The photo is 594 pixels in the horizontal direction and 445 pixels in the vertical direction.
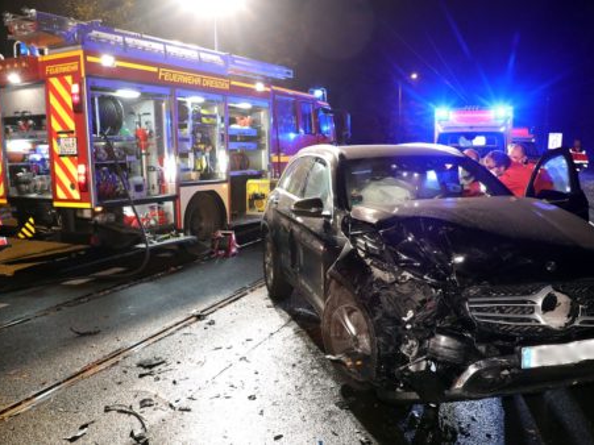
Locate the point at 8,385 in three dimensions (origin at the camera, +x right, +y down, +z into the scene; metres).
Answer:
(-2.09, 1.18, 4.09)

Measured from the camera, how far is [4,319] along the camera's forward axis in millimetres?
5574

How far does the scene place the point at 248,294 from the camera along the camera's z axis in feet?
20.9

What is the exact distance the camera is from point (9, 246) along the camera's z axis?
31.1ft

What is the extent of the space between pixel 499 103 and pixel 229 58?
395 inches

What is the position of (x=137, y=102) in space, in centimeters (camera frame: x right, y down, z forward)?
(-239, -181, 842)

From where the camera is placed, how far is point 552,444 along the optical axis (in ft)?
10.1

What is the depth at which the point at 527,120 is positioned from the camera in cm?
6664

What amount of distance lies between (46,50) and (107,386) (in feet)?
17.2

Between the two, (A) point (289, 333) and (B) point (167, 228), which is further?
(B) point (167, 228)

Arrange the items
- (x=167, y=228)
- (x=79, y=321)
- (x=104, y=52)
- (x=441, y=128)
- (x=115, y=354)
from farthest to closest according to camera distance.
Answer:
(x=441, y=128) → (x=167, y=228) → (x=104, y=52) → (x=79, y=321) → (x=115, y=354)

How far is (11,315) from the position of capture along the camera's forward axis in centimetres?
570

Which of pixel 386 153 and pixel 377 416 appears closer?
pixel 377 416

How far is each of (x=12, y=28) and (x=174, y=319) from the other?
4.68 meters

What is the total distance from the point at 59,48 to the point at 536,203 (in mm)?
6180

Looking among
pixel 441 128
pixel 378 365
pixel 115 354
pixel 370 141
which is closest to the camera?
pixel 378 365

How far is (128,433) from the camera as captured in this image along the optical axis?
3.34 meters

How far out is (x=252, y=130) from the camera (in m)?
10.7

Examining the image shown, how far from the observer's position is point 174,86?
27.6ft

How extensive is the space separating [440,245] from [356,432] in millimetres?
1205

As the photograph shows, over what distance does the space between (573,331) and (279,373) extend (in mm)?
2065

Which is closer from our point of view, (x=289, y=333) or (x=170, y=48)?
(x=289, y=333)

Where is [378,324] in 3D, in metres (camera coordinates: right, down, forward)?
(0.47, 0.59, 3.22)
